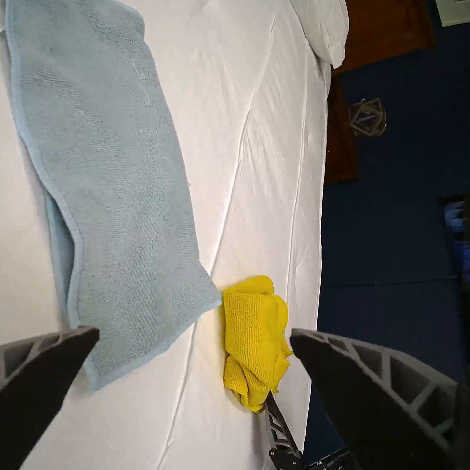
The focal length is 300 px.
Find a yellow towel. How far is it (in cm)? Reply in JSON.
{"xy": [256, 314], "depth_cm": 27.7}
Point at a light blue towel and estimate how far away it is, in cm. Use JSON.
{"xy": [93, 120], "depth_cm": 19.2}
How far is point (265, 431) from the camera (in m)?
0.353
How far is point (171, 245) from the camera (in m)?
0.233
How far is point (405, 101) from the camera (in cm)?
152.1
